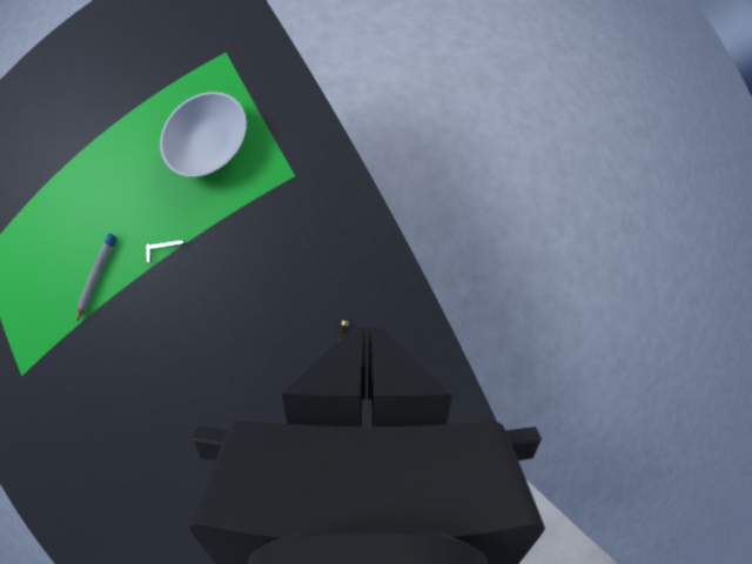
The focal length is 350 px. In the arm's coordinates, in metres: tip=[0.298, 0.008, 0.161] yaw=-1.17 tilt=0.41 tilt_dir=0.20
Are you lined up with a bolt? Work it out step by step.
Bolt: pixel (343, 328)
Spot straight below the gripper: (347, 309)
Gap right in the picture ≈ -0.004 m
Gap up in the picture ≈ -0.020 m
Picture right, in the arm's axes = (cos(yaw), sin(yaw)) = (cos(-1.17), sin(-1.17)) = (0.390, -0.921)
Picture up, in the arm's axes = (-sin(yaw), cos(yaw)) = (0.921, 0.390)
Move = gap right × picture right + gap up × picture up = -0.004 × (0.390, -0.921) + (-0.020) × (0.921, 0.390) = (-0.020, -0.004) m
New position = tip + move = (0.298, 0.008) + (-0.020, -0.004) = (0.278, 0.004) m
Length of the move = √((-0.020)² + (-0.004)²) = 0.02040 m
Lined up (within 0.02 m)? 0.02040 ≥ 0.02, so no
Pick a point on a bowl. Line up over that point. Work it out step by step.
Bowl: pixel (202, 134)
Spot straight below the gripper: (347, 309)
Gap right in the picture ≈ -0.179 m
Gap up in the picture ≈ 0.204 m
Picture right, in the arm's axes = (cos(yaw), sin(yaw)) = (cos(-1.17), sin(-1.17)) = (0.390, -0.921)
Picture up, in the arm's axes = (-sin(yaw), cos(yaw)) = (0.921, 0.390)
Move = gap right × picture right + gap up × picture up = -0.179 × (0.390, -0.921) + 0.204 × (0.921, 0.390) = (0.118, 0.244) m
New position = tip + move = (0.298, 0.008) + (0.118, 0.244) = (0.416, 0.252) m
Length of the move = √(0.118² + 0.244²) = 0.271 m
Already lined up (within 0.02 m)? 0.271 ≥ 0.02, so no
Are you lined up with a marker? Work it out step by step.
Marker: pixel (95, 274)
Spot straight below the gripper: (347, 309)
Gap right in the picture ≈ -0.314 m
Gap up in the picture ≈ 0.036 m
Picture right, in the arm's axes = (cos(yaw), sin(yaw)) = (cos(-1.17), sin(-1.17)) = (0.390, -0.921)
Picture up, in the arm's axes = (-sin(yaw), cos(yaw)) = (0.921, 0.390)
Move = gap right × picture right + gap up × picture up = -0.314 × (0.390, -0.921) + 0.036 × (0.921, 0.390) = (-0.089, 0.303) m
New position = tip + move = (0.298, 0.008) + (-0.089, 0.303) = (0.209, 0.311) m
Length of the move = √((-0.089)² + 0.303²) = 0.316 m
Lined up (within 0.02 m)? 0.316 ≥ 0.02, so no
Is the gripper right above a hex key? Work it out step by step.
Hex key: pixel (161, 246)
Spot straight below the gripper: (347, 309)
Gap right in the picture ≈ -0.217 m
Gap up in the picture ≈ 0.069 m
Picture right, in the arm's axes = (cos(yaw), sin(yaw)) = (cos(-1.17), sin(-1.17)) = (0.390, -0.921)
Picture up, in the arm's axes = (-sin(yaw), cos(yaw)) = (0.921, 0.390)
Move = gap right × picture right + gap up × picture up = -0.217 × (0.390, -0.921) + 0.069 × (0.921, 0.390) = (-0.021, 0.227) m
New position = tip + move = (0.298, 0.008) + (-0.021, 0.227) = (0.277, 0.235) m
Length of the move = √((-0.021)² + 0.227²) = 0.228 m
Lined up (within 0.02 m)? 0.228 ≥ 0.02, so no
